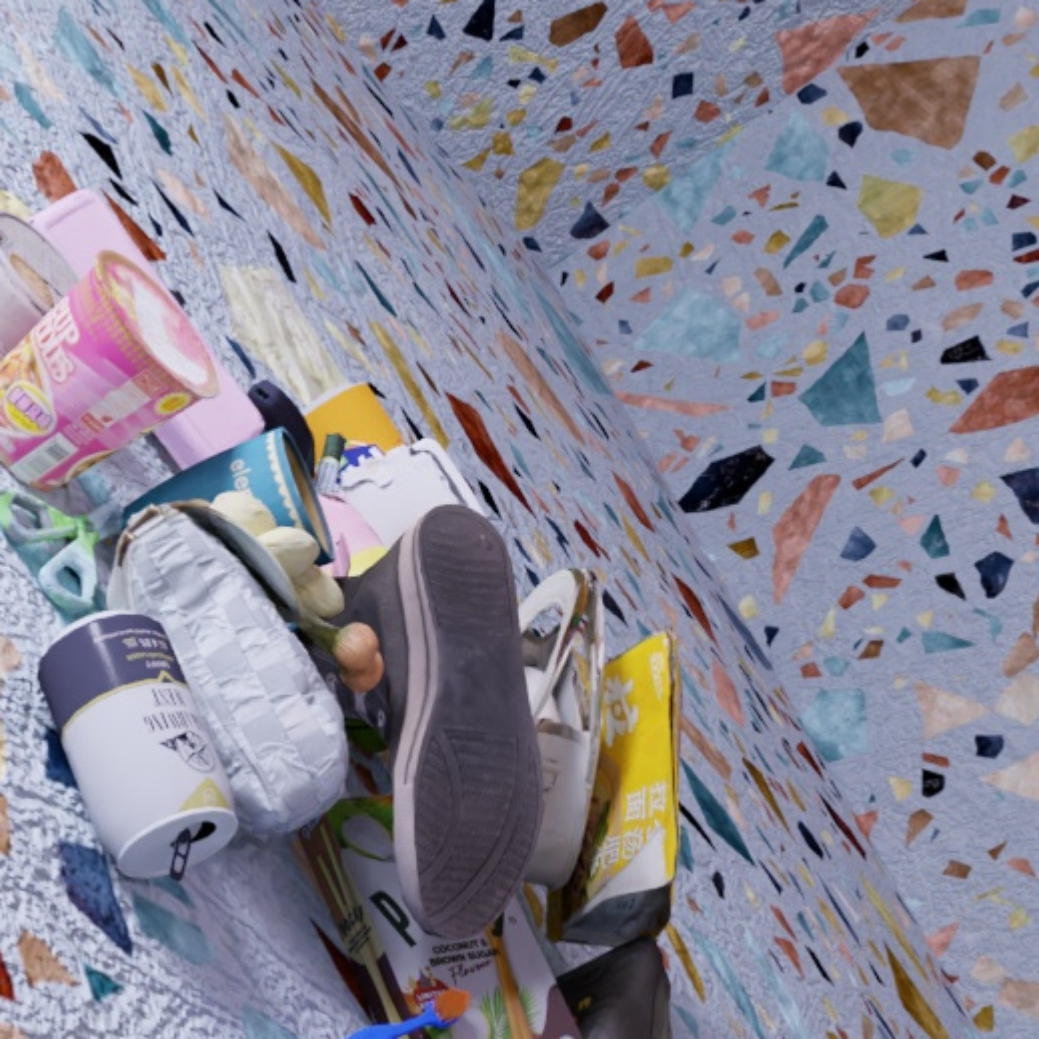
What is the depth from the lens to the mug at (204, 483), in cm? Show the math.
Opposite edges: (126, 508), (323, 547)
Real size across the view ≈ 11.3 cm
Size in the image = √((323 - 126)² + (547 - 508)²) = 201 px
Focal length ≈ 1840 px
Distance = focal length × real size / size in the image = 1840 × 11.3 / 201 = 103.4 cm
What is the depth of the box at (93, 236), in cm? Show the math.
Opposite edges: (57, 198), (226, 450)
Real size across the view ≈ 20.1 cm
Size in the image = √((226 - 57)² + (450 - 198)²) = 303 px
Distance = focal length × real size / size in the image = 1840 × 20.1 / 303 = 122.1 cm
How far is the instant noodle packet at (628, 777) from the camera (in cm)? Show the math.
Opposite edges: (648, 636), (609, 948)
Real size across the view ≈ 20.4 cm
Size in the image = √((648 - 609)² + (948 - 636)²) = 314 px
Distance = focal length × real size / size in the image = 1840 × 20.4 / 314 = 119.5 cm
